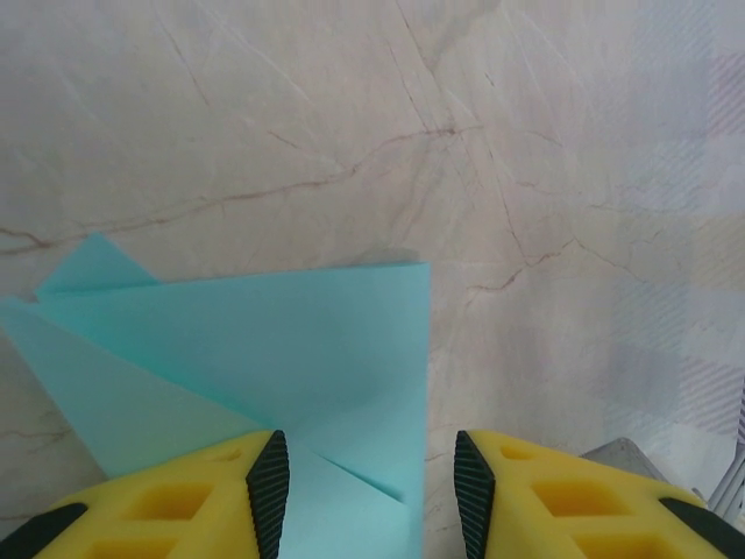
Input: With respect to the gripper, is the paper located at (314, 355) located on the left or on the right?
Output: left
